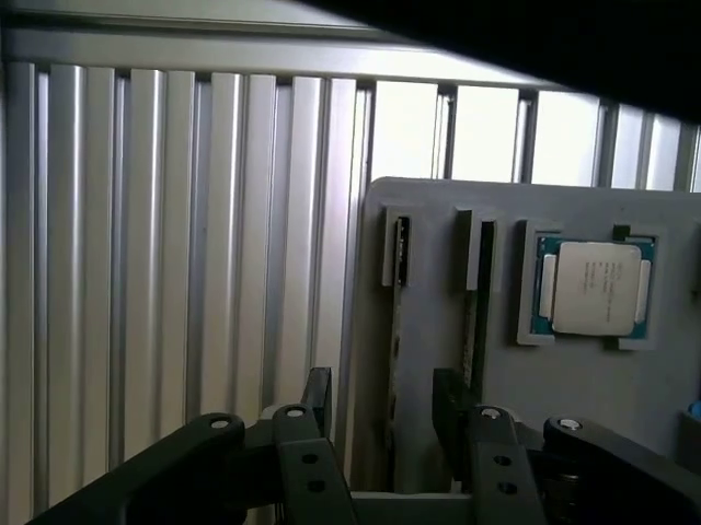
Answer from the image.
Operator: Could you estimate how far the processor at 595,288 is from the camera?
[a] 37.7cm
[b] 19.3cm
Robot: b
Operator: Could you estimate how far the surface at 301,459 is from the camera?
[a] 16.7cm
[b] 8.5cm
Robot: b
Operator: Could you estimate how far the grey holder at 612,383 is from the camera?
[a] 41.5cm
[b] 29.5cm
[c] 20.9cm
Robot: c
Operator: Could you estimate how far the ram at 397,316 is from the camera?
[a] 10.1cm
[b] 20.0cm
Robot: b
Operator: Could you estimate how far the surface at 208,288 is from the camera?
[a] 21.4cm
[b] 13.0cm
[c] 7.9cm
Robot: a
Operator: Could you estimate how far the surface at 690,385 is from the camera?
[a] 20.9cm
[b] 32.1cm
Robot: a
